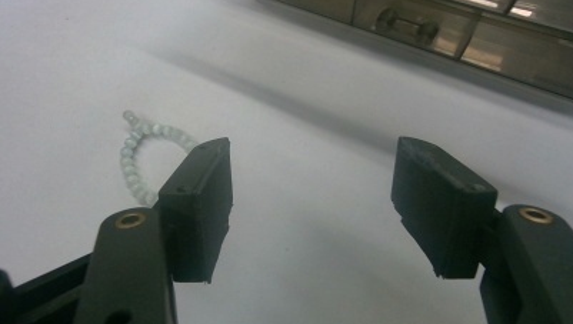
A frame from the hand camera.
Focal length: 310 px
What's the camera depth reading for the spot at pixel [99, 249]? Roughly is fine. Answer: approximately 0.06 m
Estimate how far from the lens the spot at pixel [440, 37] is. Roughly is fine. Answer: approximately 0.18 m
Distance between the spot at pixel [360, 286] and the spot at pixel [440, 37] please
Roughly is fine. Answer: approximately 0.15 m
